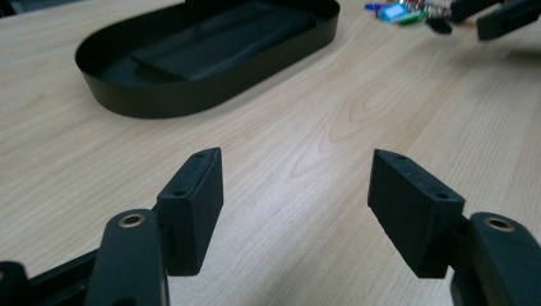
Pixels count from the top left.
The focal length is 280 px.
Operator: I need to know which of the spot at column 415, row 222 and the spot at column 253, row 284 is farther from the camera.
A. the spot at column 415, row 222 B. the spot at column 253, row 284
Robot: B. the spot at column 253, row 284
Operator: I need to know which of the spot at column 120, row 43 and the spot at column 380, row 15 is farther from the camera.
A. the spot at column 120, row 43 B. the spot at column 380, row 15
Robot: B. the spot at column 380, row 15
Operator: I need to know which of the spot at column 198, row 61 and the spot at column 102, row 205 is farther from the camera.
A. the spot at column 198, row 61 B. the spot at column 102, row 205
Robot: A. the spot at column 198, row 61
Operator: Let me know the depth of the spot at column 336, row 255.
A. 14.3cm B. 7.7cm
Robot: A. 14.3cm
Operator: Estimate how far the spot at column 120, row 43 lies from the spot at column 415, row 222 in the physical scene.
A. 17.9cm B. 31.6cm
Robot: B. 31.6cm
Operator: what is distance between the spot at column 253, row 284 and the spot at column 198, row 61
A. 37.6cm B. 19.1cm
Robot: B. 19.1cm
